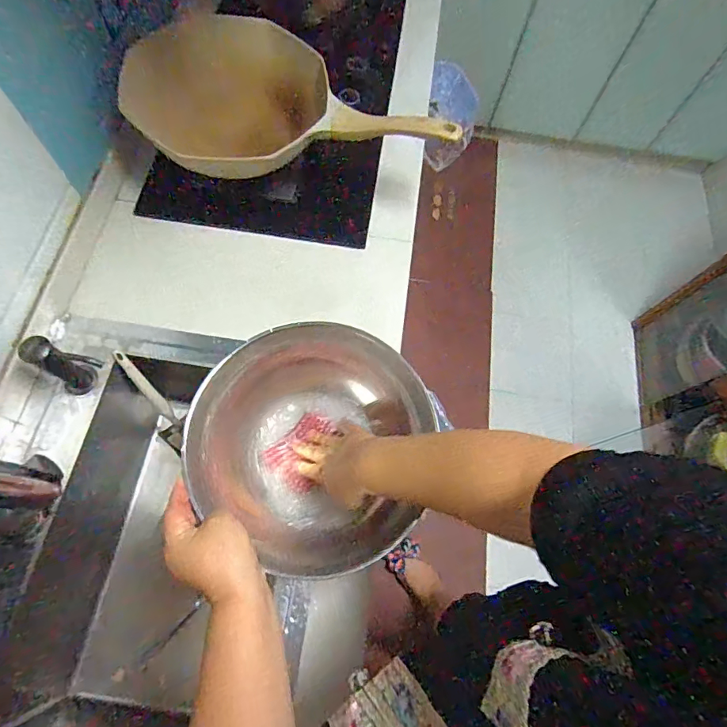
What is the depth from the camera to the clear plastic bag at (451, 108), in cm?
109.3
